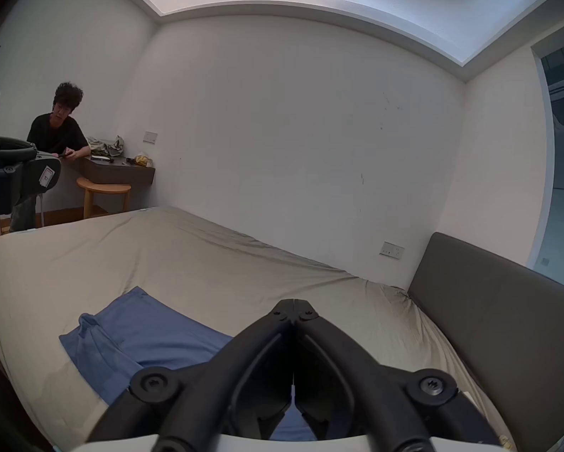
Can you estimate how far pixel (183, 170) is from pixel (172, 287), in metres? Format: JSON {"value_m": 1.114}
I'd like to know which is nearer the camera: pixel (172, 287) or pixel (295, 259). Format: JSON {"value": "pixel (172, 287)"}
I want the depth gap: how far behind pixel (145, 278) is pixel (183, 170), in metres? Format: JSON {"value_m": 0.836}
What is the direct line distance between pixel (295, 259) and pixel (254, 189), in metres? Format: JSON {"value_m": 0.553}
